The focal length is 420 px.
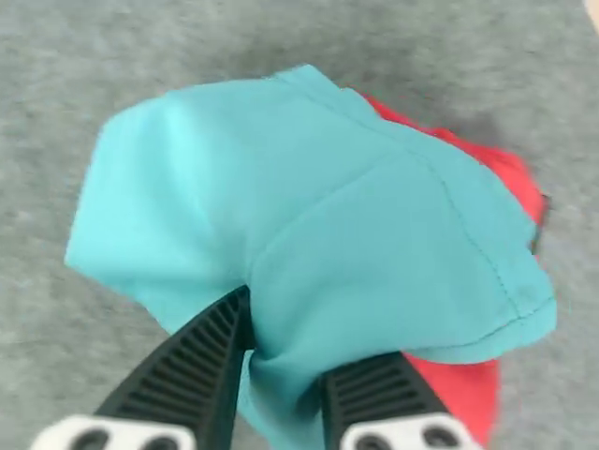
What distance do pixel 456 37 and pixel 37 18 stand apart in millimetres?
260

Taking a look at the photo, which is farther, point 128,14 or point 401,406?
point 128,14

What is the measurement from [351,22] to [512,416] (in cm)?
29.0

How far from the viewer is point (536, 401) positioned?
0.299 m

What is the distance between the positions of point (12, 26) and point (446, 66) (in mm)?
267

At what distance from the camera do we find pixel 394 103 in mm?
279

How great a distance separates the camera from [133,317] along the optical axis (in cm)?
25.3

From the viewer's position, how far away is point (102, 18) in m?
0.249

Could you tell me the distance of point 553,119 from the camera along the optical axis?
11.73 inches

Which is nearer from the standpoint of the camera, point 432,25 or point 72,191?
point 72,191

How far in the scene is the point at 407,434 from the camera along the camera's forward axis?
7.3cm

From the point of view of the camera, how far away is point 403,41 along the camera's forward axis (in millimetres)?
280

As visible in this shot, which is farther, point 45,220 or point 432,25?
point 432,25

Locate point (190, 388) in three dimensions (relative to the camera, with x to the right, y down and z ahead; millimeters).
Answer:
(-24, 33, 87)

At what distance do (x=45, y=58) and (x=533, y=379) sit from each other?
14.81 inches

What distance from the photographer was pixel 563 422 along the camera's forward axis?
303 millimetres

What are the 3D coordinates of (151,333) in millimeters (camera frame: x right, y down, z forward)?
(-95, 65, 255)
